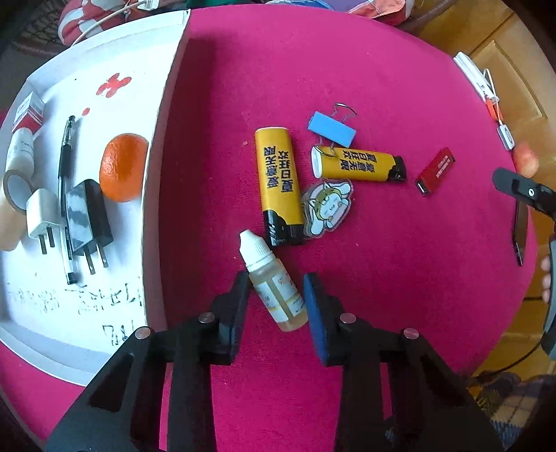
Judging by eye, the blue binder clip at pixel (332,129) is 0.13 m from the camera.
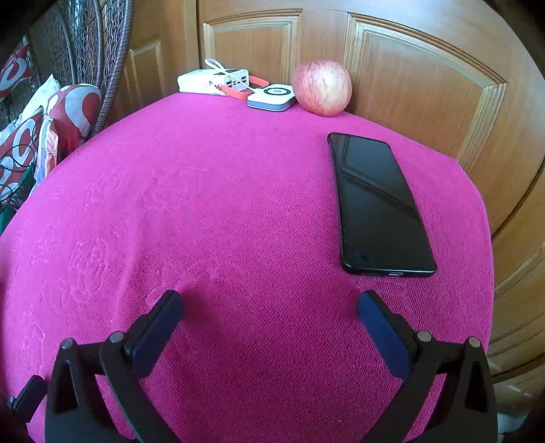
Judging by eye, the magenta cloth at pixel (221,222) is 0.14 m from the camera.
